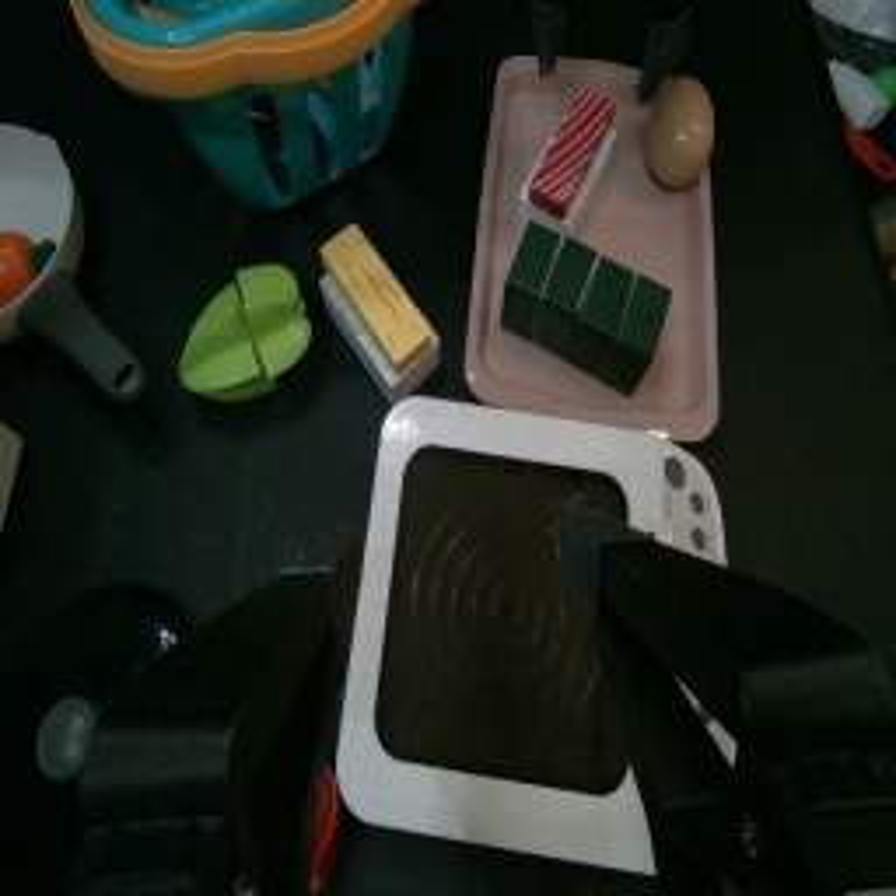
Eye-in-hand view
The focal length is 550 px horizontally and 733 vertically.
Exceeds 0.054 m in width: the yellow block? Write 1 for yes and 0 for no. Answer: 0
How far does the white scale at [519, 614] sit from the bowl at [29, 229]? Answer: ~0.370 m.
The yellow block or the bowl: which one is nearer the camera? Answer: The yellow block.
